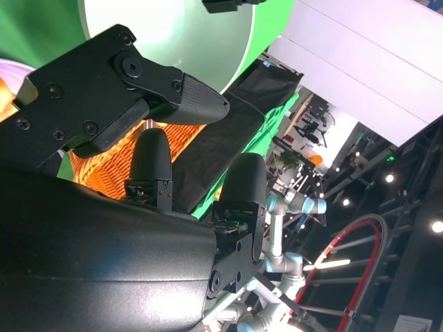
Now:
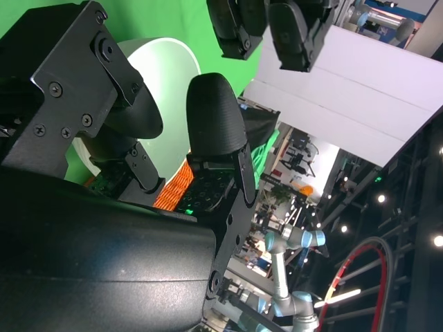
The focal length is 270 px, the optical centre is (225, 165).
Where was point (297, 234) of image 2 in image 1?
[299, 200]
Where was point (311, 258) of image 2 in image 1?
[308, 225]
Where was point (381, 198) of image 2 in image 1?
[389, 178]
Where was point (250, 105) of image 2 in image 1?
[274, 63]
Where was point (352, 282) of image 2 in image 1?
[344, 252]
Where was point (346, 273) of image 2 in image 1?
[339, 244]
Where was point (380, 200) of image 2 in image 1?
[388, 179]
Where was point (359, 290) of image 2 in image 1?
[349, 261]
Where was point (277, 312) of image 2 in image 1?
[268, 268]
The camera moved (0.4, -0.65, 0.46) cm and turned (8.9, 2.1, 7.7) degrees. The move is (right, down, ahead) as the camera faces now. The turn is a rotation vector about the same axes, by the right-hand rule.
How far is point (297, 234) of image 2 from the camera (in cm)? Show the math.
In image 1: (299, 200)
Lens distortion: small
Without the rotation = (299, 200) rotated by (-8.9, -2.1, -7.7) degrees = (297, 233)
Disparity in y = 233 - 234 = -1 px, too small to triangulate
Estimated depth ≈ 126.3 cm
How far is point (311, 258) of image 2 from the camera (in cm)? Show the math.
In image 1: (308, 225)
Lens distortion: small
Without the rotation = (308, 225) rotated by (-8.9, -2.1, -7.7) degrees = (311, 258)
Disparity in x = 311 - 311 = 0 px, too small to triangulate
Estimated depth ≈ 505.0 cm
